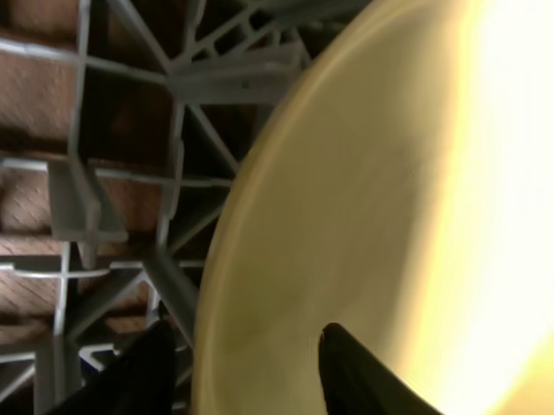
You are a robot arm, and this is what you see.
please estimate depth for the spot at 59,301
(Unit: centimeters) 14.0
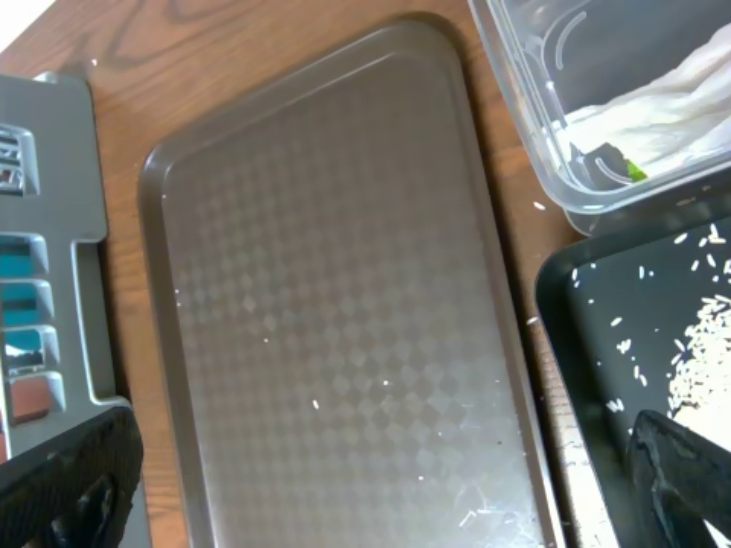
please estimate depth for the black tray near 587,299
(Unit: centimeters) 26.4
